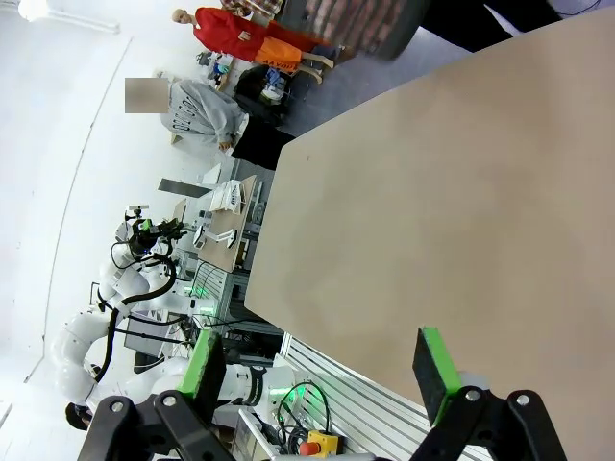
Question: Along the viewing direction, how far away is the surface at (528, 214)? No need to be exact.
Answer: About 0.38 metres.

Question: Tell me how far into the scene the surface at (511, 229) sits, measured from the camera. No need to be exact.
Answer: Roughly 0.40 metres from the viewpoint.

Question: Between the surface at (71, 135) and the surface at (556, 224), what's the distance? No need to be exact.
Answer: It comes to 4.43 metres.

